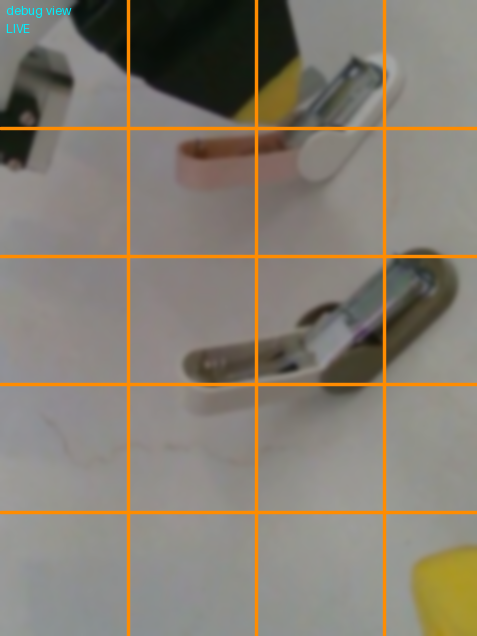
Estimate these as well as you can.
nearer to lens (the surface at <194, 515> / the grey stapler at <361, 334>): The grey stapler at <361, 334>.
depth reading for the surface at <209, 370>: 23.8 centimetres.
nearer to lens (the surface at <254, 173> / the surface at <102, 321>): The surface at <254, 173>.
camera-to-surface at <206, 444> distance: 31.7 centimetres.
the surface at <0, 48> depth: 20.9 centimetres.
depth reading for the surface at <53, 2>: 20.1 centimetres.
